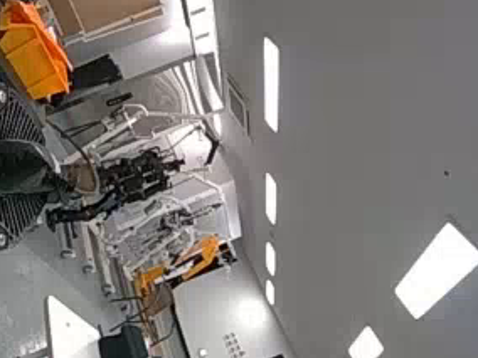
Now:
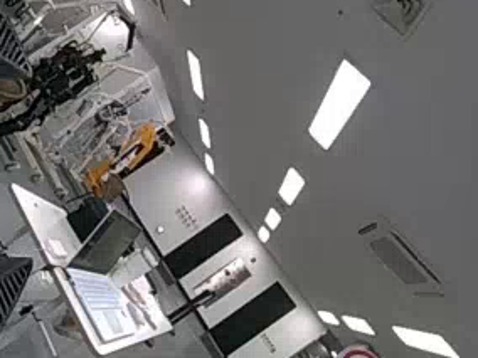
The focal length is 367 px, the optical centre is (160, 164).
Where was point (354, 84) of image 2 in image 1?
[460, 252]
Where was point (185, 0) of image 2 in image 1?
[273, 127]
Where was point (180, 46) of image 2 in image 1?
[260, 168]
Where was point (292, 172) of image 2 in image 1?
[368, 332]
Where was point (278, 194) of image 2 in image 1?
[347, 352]
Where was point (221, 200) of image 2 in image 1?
[277, 337]
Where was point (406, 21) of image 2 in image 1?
out of view
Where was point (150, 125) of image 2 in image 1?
[214, 238]
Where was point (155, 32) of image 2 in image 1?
[238, 150]
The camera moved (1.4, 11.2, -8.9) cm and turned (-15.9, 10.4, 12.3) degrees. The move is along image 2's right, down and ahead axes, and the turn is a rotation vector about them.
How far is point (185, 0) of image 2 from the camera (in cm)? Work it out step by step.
In image 1: (273, 127)
Lens distortion: small
With the camera's turn undone = (273, 127) rotated by (15.9, -10.4, -12.3) degrees = (187, 5)
Parallax in y = 5 - 0 = 5 px, too small to triangulate
Depth by eye ≈ 463.3 cm
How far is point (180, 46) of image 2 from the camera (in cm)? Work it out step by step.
In image 1: (260, 168)
Lens distortion: small
With the camera's turn undone = (260, 168) rotated by (15.9, -10.4, -12.3) degrees = (181, 51)
Parallax in y = 51 - 46 = 5 px, too small to triangulate
Depth by eye ≈ 587.2 cm
